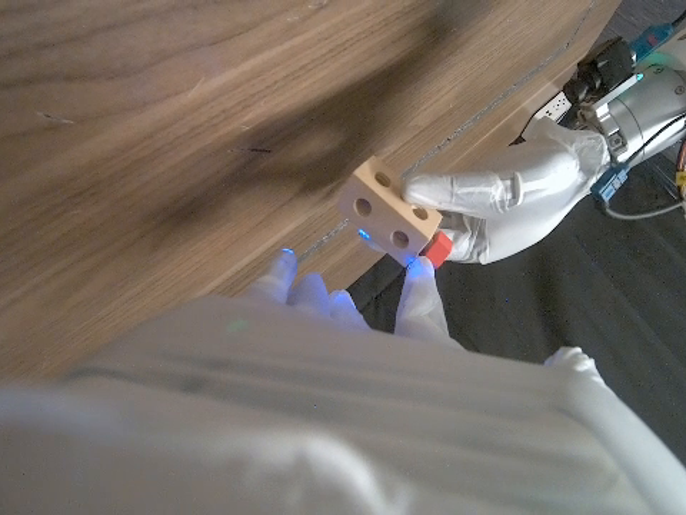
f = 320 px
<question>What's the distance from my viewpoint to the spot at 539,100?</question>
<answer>~719 mm</answer>
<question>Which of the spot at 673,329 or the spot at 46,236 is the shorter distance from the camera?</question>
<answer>the spot at 46,236</answer>
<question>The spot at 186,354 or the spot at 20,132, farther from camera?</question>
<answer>the spot at 20,132</answer>
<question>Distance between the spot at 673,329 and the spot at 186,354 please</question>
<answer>~1037 mm</answer>
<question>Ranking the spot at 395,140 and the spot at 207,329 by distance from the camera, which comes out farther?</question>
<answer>the spot at 395,140</answer>
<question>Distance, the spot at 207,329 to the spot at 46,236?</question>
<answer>~180 mm</answer>
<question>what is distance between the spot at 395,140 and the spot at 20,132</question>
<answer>~307 mm</answer>
